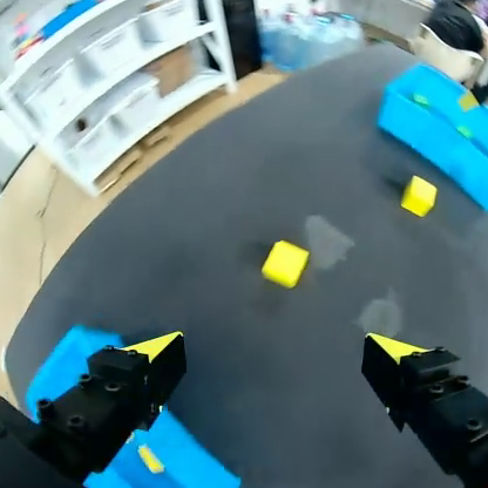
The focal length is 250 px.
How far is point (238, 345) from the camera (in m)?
0.229
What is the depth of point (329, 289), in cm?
24.3
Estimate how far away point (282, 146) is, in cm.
31.2
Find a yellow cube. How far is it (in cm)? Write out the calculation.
Position in the image: (283, 265)
Edges: (276, 282), (294, 245)
Size in the image = √((294 - 276)² + (282 - 245)²) = 41 px
Physical size ≈ 3.8 cm
Distance from the camera = focal length · physical size / size in the image = 250 · 3.8 / 41 = 23.2 cm
